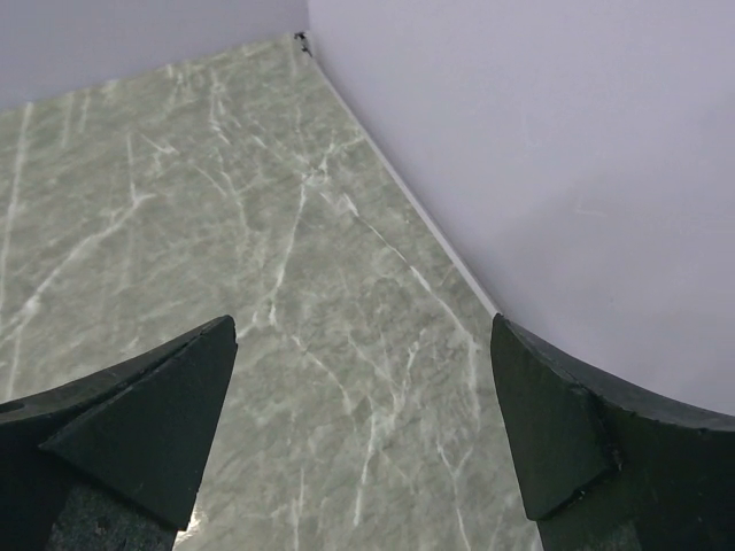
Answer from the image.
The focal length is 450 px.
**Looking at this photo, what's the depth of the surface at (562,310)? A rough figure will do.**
Close to 38 centimeters.

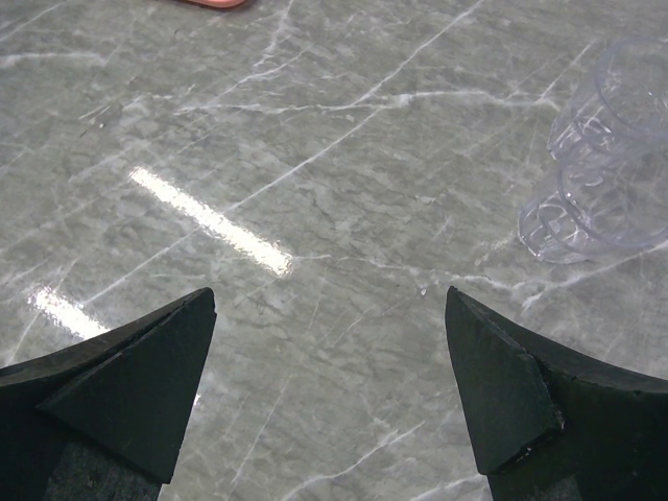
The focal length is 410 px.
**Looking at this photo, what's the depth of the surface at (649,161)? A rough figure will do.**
Close to 38 centimeters.

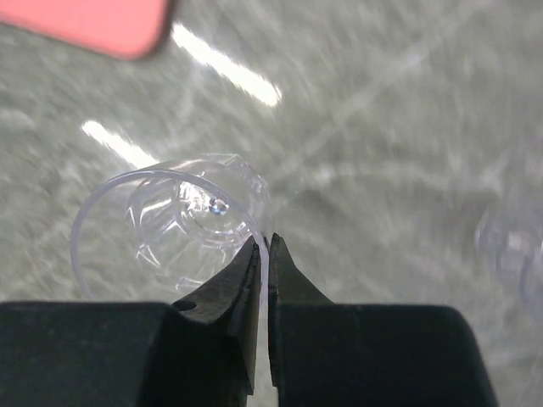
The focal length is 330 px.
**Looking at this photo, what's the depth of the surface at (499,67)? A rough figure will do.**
Close to 26 centimeters.

